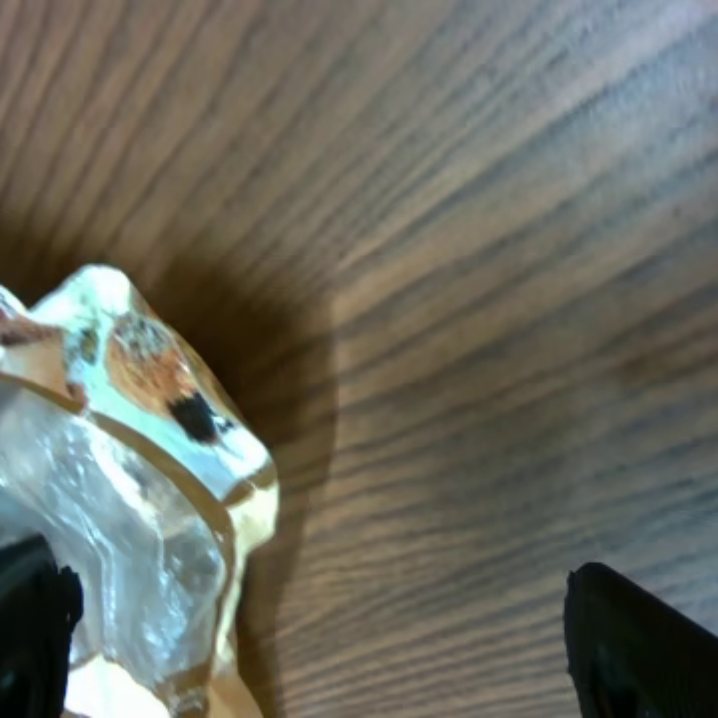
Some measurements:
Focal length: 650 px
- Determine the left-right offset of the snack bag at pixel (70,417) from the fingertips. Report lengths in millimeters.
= left by 58
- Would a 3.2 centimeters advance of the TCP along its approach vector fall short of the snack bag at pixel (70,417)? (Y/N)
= Y.
